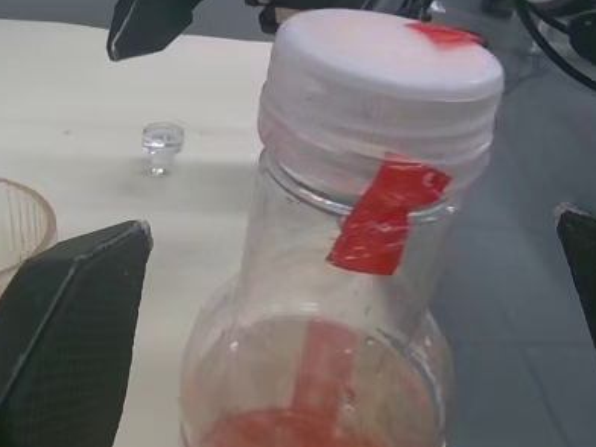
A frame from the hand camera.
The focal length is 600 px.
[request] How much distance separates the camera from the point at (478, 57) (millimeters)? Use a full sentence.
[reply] Looking through the camera, the point at (478, 57) is about 92 mm away.
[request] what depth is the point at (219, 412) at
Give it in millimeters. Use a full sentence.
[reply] Looking through the camera, the point at (219, 412) is about 129 mm away.
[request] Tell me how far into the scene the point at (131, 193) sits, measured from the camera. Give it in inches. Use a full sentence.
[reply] From the lens, the point at (131, 193) is about 15 in away.
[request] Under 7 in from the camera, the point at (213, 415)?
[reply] Yes
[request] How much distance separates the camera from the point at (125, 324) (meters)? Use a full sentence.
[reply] The distance between the lens and the point at (125, 324) is 0.09 m.
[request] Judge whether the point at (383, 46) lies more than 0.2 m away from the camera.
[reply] No
